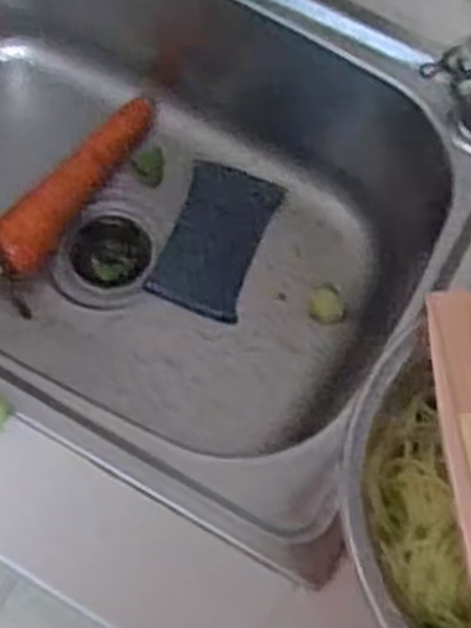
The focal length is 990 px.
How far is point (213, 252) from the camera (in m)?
0.906
